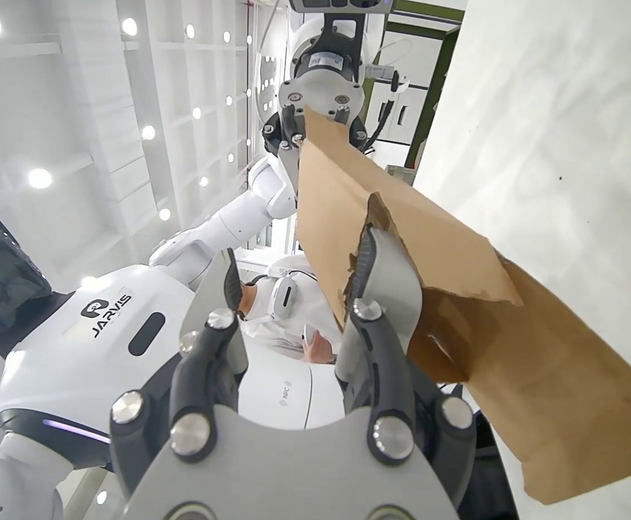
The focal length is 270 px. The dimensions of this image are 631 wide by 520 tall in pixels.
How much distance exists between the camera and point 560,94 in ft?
0.775

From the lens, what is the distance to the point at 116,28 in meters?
3.155

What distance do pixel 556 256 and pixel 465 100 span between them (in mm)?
321

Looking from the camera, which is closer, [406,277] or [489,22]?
[406,277]

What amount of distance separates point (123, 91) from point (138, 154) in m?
0.910

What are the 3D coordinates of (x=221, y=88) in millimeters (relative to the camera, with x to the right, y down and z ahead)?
(-1977, -3642, 5312)

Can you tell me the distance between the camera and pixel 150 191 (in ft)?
14.462

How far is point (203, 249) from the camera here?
578 mm

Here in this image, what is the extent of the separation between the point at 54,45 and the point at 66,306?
4.584 metres

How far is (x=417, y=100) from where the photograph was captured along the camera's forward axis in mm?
966

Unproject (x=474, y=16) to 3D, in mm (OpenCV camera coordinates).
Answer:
(260, -396, 391)

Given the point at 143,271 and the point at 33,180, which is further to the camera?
the point at 33,180

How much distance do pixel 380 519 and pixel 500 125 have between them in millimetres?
428

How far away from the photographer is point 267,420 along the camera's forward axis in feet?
1.250

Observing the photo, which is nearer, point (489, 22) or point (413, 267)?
point (413, 267)

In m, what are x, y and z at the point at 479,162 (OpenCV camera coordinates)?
(0.238, -0.142, 0.377)

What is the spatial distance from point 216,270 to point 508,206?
13.74 inches

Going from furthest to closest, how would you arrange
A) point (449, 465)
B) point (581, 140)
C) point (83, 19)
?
point (83, 19) > point (581, 140) > point (449, 465)

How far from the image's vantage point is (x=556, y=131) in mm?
243

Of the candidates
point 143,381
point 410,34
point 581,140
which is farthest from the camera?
point 410,34

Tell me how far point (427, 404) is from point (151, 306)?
418 millimetres

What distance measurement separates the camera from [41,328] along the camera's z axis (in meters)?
0.341

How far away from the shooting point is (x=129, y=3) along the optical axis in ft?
10.657
